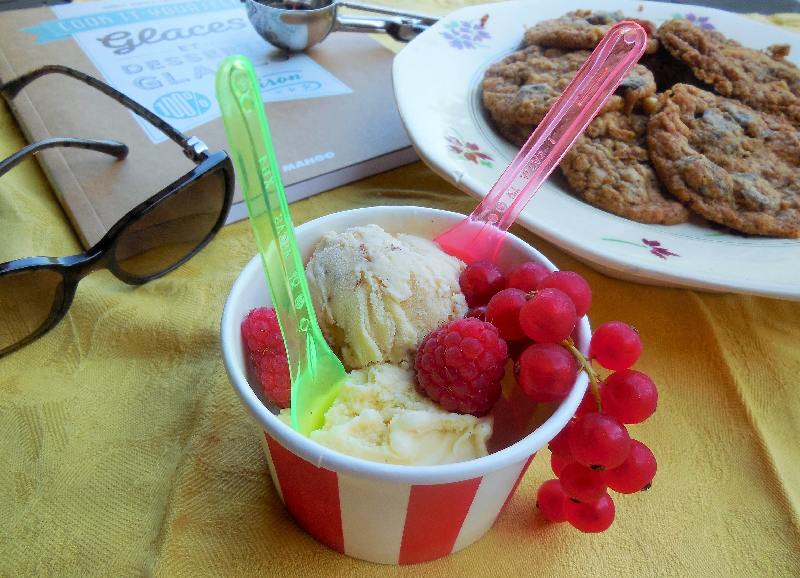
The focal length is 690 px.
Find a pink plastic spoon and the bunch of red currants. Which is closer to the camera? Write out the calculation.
Pink plastic spoon: pixel (546, 144), depth ≈ 18.4 cm
Bunch of red currants: pixel (552, 379), depth ≈ 15.0 cm
Compare the depths: 15.0 < 18.4
Closer: bunch of red currants
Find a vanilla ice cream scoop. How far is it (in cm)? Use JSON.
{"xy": [399, 423], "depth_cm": 15.8}
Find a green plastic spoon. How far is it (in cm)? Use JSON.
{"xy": [277, 244], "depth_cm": 14.6}
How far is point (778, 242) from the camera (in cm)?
23.9
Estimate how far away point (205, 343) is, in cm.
22.5
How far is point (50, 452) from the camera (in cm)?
19.2
